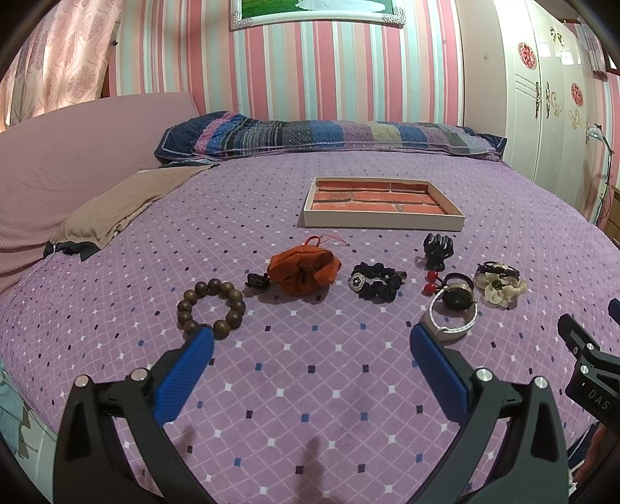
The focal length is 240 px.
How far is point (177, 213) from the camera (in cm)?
59.8
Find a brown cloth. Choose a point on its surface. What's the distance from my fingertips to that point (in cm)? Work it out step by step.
Where the fingertips would meet: pixel (309, 316), depth ≈ 13.1 cm
Brown cloth: pixel (304, 268), depth ≈ 28.8 cm
Ahead = object depth - fingertip depth = 28.8 - 13.1 = 15.7 cm
Right of the fingertips ≈ -0.6 cm
Down from the fingertips ≈ -1.8 cm
Distance = √(ahead² + right² + down²) = √(15.7² + (-0.6)² + (-1.8)²) = 15.8 cm
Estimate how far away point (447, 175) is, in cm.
78.8
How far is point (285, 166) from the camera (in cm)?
95.0
